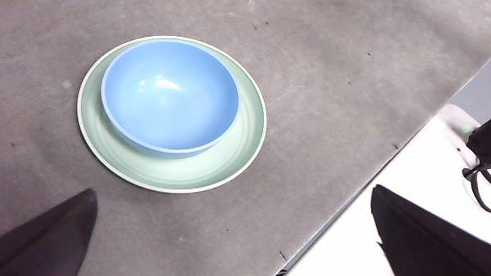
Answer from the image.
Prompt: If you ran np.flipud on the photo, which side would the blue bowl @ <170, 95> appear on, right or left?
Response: Left.

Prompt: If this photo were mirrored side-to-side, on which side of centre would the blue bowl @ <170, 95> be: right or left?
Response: Right.

